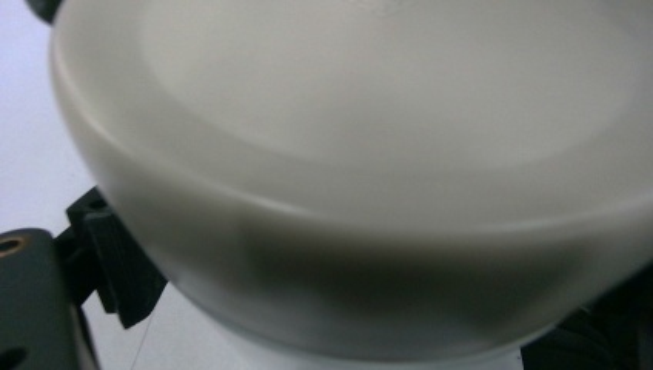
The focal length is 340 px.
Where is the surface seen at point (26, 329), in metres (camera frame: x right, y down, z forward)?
(-0.046, 0.022, 0.051)

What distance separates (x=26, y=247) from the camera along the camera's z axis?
0.067 meters

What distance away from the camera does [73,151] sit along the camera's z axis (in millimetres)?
238

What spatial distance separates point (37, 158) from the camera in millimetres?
233

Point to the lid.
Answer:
[362,139]

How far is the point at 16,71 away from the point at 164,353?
0.915ft

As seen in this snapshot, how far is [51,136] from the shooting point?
245mm

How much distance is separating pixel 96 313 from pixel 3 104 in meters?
0.199

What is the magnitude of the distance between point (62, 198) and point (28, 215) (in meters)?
0.020

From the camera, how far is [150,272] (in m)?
0.078

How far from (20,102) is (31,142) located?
50 mm

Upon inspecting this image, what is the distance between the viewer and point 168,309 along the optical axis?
18.4 cm

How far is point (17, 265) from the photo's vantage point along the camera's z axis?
6.2 centimetres

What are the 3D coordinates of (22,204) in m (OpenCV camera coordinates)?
(-0.195, 0.012, 0.213)

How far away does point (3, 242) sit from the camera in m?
0.068
